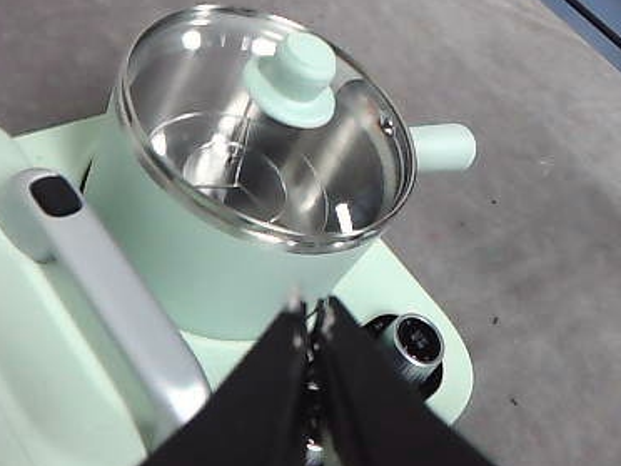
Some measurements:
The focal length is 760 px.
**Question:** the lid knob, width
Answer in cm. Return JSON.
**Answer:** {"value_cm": 4.2}

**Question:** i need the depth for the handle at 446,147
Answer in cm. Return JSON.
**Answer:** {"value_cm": 47.5}

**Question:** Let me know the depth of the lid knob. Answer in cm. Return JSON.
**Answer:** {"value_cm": 35.3}

